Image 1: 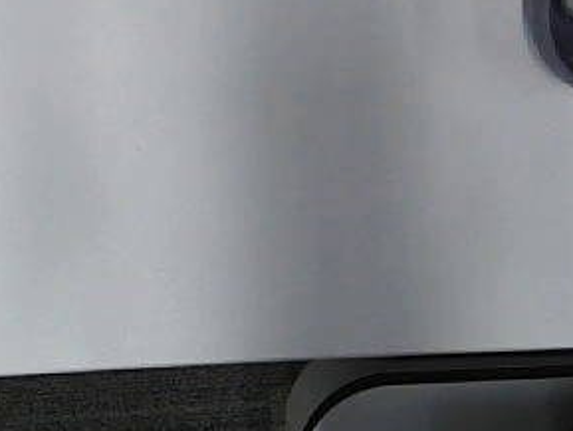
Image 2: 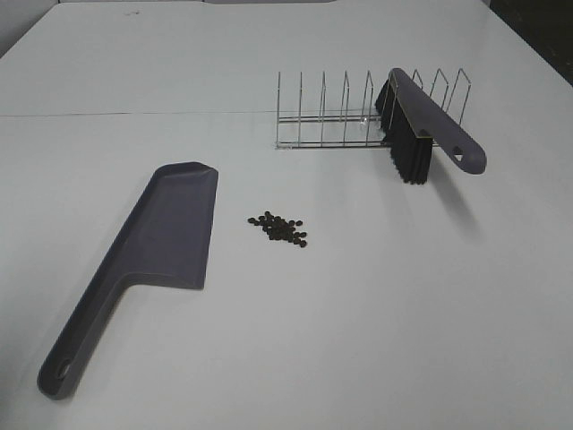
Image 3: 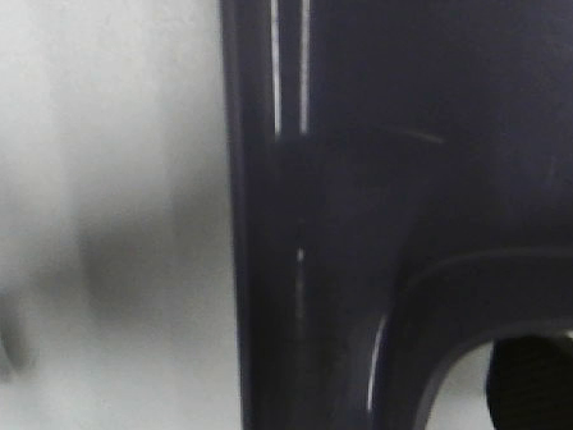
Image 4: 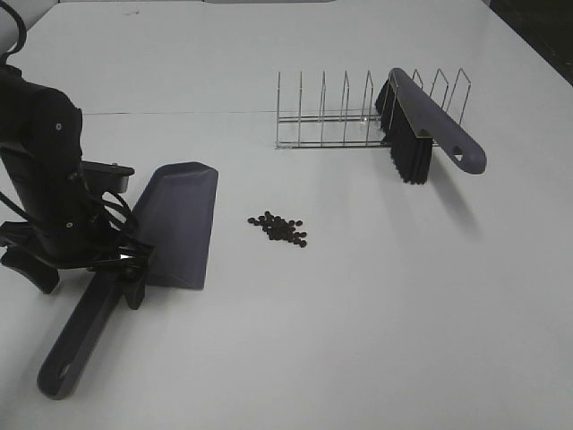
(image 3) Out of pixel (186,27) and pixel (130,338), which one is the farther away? pixel (130,338)
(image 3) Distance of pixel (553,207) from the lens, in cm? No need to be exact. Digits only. 13
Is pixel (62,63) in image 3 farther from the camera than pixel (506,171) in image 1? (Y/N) N
